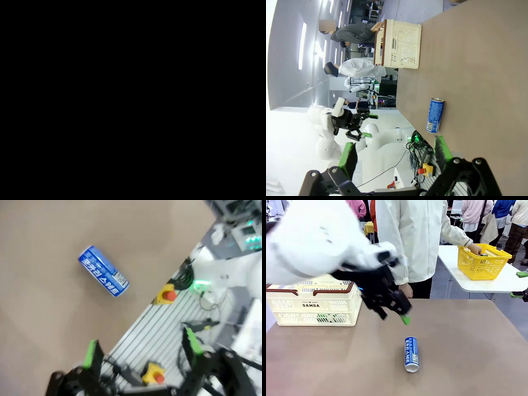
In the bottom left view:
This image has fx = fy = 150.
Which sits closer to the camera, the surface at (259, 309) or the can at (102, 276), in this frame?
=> can at (102, 276)
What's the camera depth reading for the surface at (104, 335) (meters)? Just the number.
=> 0.390
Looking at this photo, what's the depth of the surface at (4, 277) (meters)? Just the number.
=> 0.285
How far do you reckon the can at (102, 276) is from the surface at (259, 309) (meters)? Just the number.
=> 0.993
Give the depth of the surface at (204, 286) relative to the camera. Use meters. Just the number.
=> 0.579
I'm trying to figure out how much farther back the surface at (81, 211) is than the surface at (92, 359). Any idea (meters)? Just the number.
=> 0.228
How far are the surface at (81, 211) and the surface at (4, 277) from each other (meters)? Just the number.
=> 0.276
